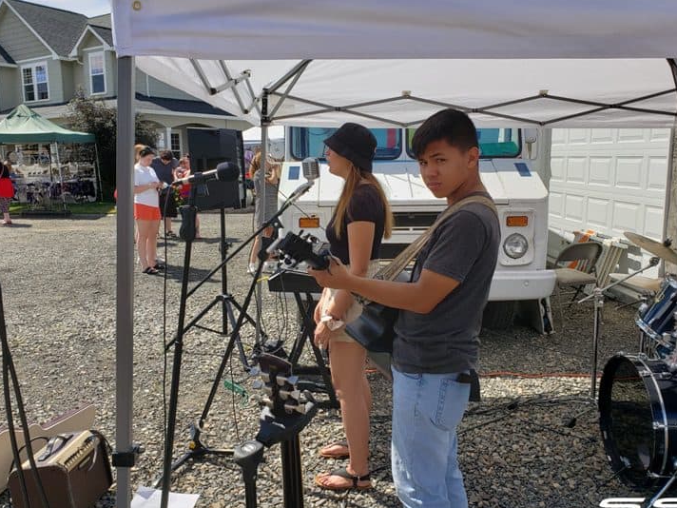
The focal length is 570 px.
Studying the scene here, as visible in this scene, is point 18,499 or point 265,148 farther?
point 265,148

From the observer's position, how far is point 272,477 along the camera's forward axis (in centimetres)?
323

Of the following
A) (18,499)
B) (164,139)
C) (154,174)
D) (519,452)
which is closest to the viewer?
(18,499)

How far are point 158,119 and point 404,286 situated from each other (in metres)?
22.6

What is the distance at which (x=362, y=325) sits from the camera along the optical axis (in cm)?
213

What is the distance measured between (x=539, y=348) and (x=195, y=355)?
3.24 meters

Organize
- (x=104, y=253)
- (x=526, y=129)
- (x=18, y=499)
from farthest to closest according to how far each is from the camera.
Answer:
(x=104, y=253) → (x=526, y=129) → (x=18, y=499)

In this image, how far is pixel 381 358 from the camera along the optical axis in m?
2.41

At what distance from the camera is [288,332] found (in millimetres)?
5880

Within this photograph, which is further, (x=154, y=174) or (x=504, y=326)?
(x=154, y=174)

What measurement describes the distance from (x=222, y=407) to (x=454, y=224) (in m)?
2.90

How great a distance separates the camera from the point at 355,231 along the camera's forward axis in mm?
2579

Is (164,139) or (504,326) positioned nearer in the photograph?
(504,326)

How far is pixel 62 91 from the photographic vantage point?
24422 millimetres

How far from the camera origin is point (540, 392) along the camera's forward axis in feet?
14.3

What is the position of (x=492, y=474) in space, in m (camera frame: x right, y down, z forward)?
(0.87, 1.25, 3.27)

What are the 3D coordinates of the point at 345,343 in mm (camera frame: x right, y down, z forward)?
(35, 441, 2819)

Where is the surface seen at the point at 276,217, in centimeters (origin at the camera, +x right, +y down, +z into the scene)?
(-29, -17, 264)

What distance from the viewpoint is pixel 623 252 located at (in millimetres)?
6964

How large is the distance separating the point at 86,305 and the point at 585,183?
682cm

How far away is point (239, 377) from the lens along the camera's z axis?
4708mm

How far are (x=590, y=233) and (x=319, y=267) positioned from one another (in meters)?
6.84

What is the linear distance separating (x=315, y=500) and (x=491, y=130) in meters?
4.05
